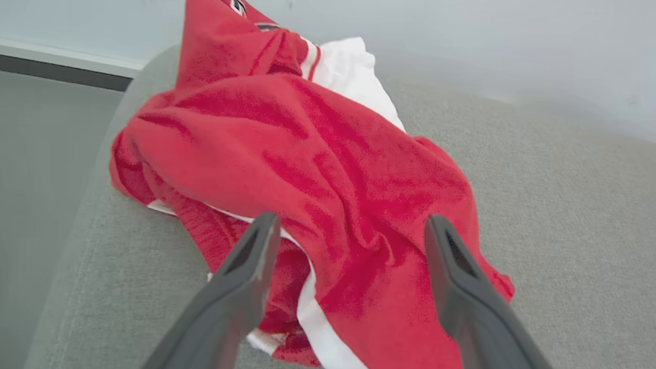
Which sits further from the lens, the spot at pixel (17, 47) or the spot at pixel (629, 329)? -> spot at pixel (17, 47)
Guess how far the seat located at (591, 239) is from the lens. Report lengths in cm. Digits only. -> 28.9
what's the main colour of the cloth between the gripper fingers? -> bright red
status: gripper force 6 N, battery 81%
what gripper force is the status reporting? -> 6 N
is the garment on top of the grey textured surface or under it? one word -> on
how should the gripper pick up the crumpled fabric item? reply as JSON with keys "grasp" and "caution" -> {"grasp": "pinch a raised fold between the fingers and lift slowly", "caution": "it's soft and loose, so expect it to sag and unfold when lifted"}
